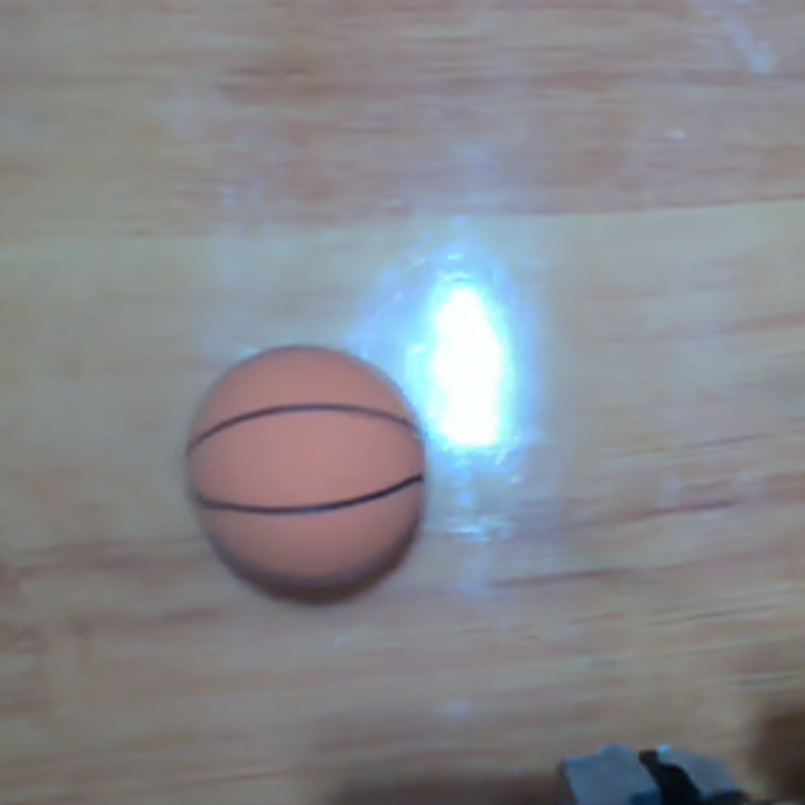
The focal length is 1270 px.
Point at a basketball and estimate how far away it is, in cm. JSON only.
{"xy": [305, 457], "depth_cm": 28.9}
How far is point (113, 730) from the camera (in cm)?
34.4
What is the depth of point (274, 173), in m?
0.35
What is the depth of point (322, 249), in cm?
35.1
